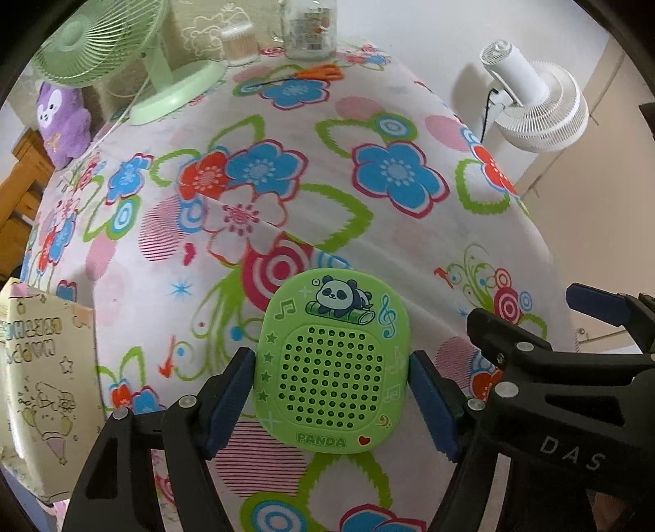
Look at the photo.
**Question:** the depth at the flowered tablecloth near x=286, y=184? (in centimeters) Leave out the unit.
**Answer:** 18.1

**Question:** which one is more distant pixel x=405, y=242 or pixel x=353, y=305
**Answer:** pixel x=405, y=242

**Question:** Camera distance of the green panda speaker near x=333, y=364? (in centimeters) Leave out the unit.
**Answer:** 11.1

